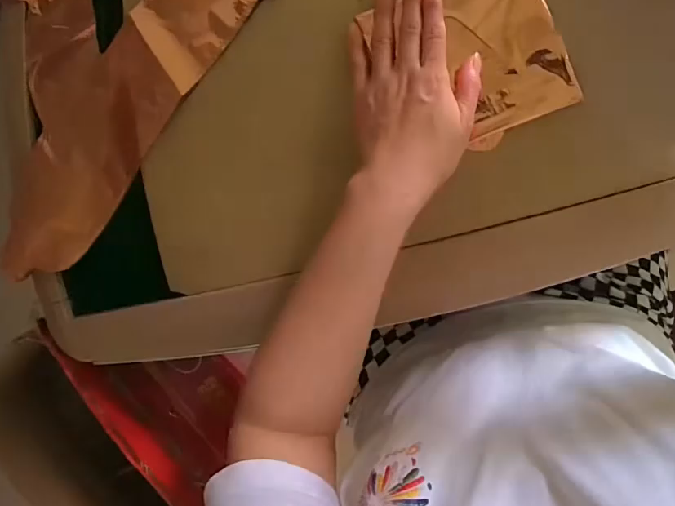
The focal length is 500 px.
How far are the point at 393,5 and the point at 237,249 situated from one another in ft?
0.732

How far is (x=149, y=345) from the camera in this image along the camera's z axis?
0.432 metres

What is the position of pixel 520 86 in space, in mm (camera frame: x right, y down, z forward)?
(134, -124, 342)

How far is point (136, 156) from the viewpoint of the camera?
0.412 meters

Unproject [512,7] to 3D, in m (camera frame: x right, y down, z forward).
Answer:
(0.123, -0.182, 0.324)

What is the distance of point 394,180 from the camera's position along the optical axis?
1.063 feet

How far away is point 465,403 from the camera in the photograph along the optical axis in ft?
1.097

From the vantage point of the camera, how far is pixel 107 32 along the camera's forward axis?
0.401m

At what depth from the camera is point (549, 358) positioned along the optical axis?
354 millimetres

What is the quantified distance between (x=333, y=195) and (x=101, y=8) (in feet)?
0.962

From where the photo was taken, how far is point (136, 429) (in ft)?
1.685

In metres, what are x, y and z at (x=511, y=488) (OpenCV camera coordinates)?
(0.090, 0.139, 0.256)

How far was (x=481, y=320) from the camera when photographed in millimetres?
477

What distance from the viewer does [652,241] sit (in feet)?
1.332
